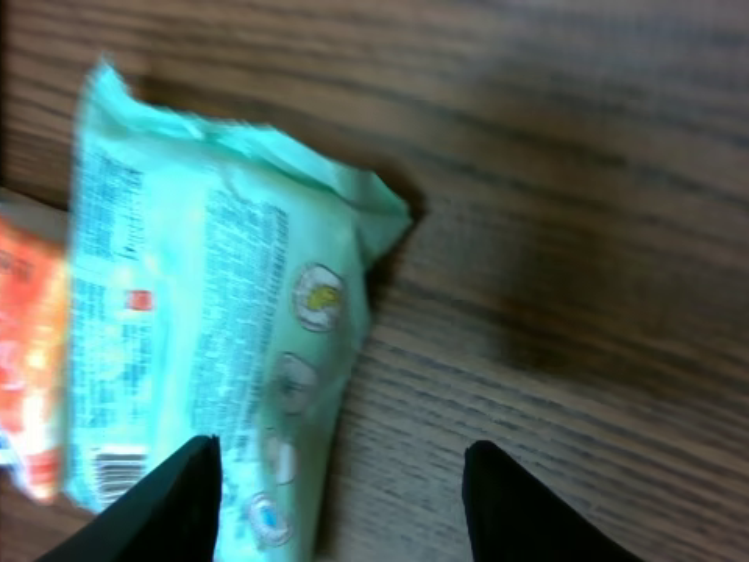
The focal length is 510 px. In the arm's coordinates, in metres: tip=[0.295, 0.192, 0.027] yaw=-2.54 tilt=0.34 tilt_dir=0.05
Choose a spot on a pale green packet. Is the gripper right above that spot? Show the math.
Pale green packet: pixel (234, 228)
Spot straight below the gripper: (385, 388)
Gap right in the picture: about -0.025 m
Gap up in the picture: about 0.043 m
Picture right, in the arm's axes = (cos(yaw), sin(yaw)) = (cos(-2.54), sin(-2.54)) = (-0.824, -0.566)
Picture up, in the arm's axes = (-sin(yaw), cos(yaw)) = (0.566, -0.824)
Move = gap right * picture right + gap up * picture up = -0.025 * (-0.824, -0.566) + 0.043 * (0.566, -0.824) = (0.045, -0.021) m
Goal = tip + move = (0.295, 0.192) + (0.045, -0.021) = (0.340, 0.171) m
Length of the move = sqrt(0.045^2 + (-0.021)^2) = 0.050 m
Lined up (within 0.02 m)? 0.050 >= 0.02, so no
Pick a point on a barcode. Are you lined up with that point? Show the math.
Barcode: pixel (117, 461)
Spot straight below the gripper: (385, 388)
Gap right in the picture: about -0.067 m
Gap up in the picture: about -0.021 m
Picture right, in the arm's axes = (cos(yaw), sin(yaw)) = (cos(-2.54), sin(-2.54)) = (-0.824, -0.566)
Picture up, in the arm's axes = (-sin(yaw), cos(yaw)) = (0.566, -0.824)
Move = gap right * picture right + gap up * picture up = -0.067 * (-0.824, -0.566) + (-0.021) * (0.566, -0.824) = (0.043, 0.055) m
Goal = tip + move = (0.295, 0.192) + (0.043, 0.055) = (0.338, 0.247) m
Length of the move = sqrt(0.043^2 + 0.055^2) = 0.070 m
Lined up (within 0.02 m)? 0.070 >= 0.02, so no
